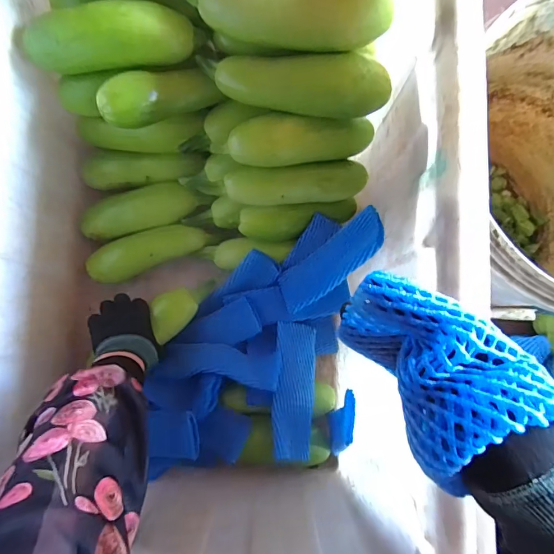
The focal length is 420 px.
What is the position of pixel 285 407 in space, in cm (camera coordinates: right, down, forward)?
(1.1, 17.6, 56.1)

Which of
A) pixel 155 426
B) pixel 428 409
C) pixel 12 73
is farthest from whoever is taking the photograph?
pixel 155 426

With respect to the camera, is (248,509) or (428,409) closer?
(428,409)

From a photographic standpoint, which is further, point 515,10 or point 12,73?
point 12,73

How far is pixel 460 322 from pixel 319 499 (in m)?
0.396

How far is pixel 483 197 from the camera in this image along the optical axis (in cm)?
32.0

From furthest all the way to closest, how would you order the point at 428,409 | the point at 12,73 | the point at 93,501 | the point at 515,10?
the point at 12,73 → the point at 515,10 → the point at 93,501 → the point at 428,409

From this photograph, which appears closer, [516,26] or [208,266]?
[516,26]

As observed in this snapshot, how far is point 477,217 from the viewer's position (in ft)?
1.039

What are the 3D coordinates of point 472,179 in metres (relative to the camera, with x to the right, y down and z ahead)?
(0.149, -0.074, 0.319)

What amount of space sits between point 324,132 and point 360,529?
1.445ft

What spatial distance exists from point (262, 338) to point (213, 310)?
0.084 meters

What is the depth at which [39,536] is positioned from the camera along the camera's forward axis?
0.259 meters

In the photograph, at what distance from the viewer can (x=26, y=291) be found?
52.3cm

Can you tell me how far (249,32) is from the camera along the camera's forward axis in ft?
1.437

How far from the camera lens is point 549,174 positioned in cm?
63.3

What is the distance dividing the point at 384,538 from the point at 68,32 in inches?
24.41

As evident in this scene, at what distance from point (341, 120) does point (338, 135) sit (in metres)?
0.020

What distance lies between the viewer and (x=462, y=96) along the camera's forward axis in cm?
32.6

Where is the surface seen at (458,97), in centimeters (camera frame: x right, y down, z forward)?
(14.2, -14.0, 32.7)

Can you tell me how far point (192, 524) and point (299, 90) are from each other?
49.7 cm

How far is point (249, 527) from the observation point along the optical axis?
0.453 metres

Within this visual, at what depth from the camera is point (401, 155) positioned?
435 millimetres
